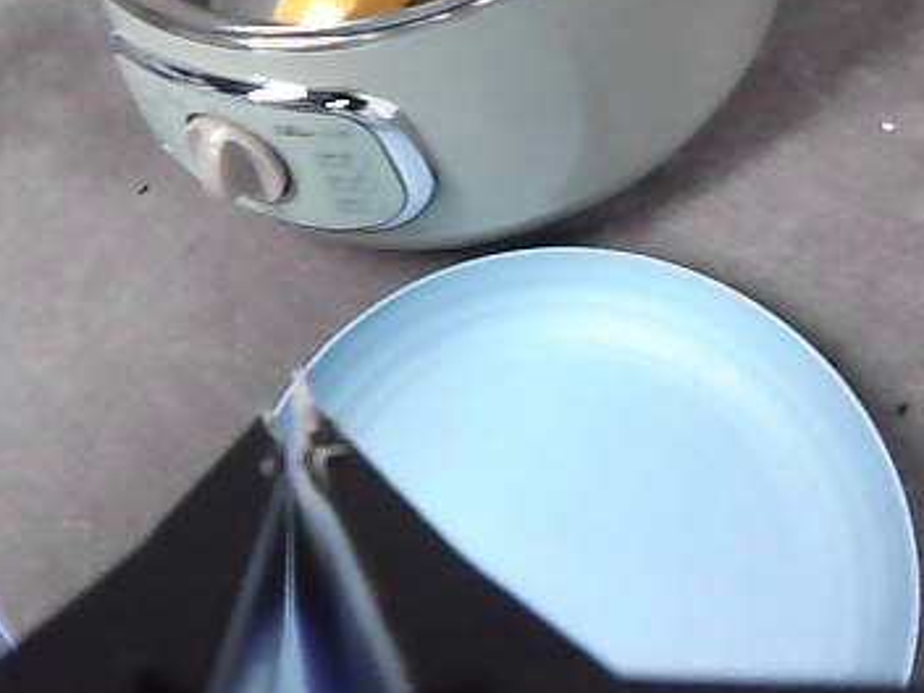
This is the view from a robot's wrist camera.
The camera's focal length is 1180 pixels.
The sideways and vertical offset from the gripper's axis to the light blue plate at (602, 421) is 10.0 centimetres to the right and 12.9 centimetres down.
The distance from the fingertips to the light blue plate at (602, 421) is 27.2 centimetres.
